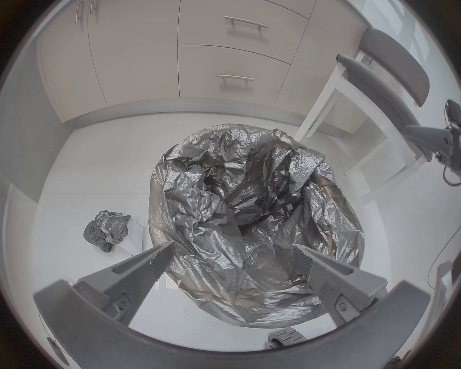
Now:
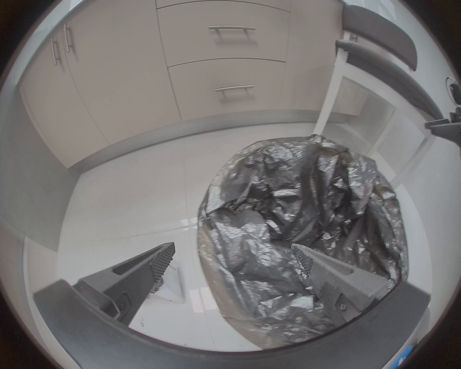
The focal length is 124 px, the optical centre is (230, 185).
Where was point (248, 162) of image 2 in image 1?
[211, 136]
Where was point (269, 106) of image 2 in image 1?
[265, 102]
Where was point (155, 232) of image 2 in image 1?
[131, 192]
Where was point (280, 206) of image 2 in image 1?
[228, 176]
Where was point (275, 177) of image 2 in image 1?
[229, 152]
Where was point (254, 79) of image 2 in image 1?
[256, 74]
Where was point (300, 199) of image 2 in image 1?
[245, 174]
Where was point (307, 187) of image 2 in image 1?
[258, 169]
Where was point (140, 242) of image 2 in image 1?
[116, 199]
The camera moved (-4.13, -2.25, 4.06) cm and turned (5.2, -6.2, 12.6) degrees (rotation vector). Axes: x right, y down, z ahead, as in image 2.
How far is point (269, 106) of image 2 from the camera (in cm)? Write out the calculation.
Same point in image 1: (265, 102)
Lens distortion: too large to triangulate
Depth ~ 51.1 cm
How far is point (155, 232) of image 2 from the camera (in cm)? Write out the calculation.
Same point in image 1: (131, 192)
Lens distortion: too large to triangulate
Depth ~ 32.5 cm
